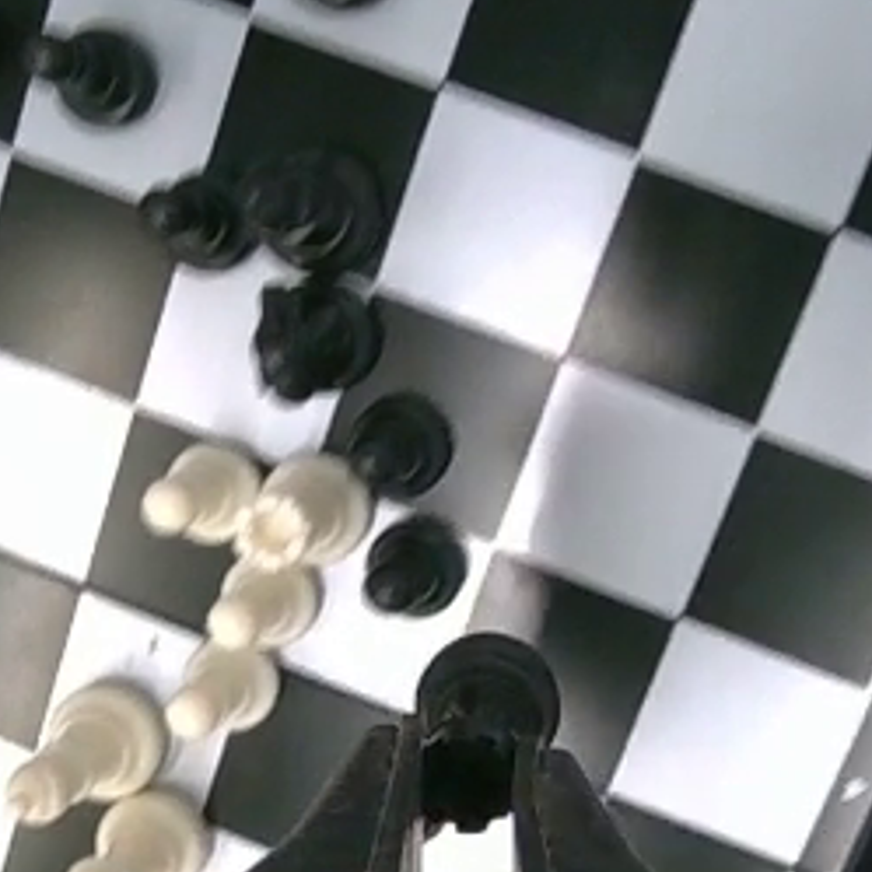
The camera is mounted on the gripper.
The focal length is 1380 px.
If you stood beside the camera facing the same way as the lens, which side is the board at [793, 173] on, right or left?
=> Right
Does the part of the board at [793, 173] fall inside the left half of the frame?
=> No
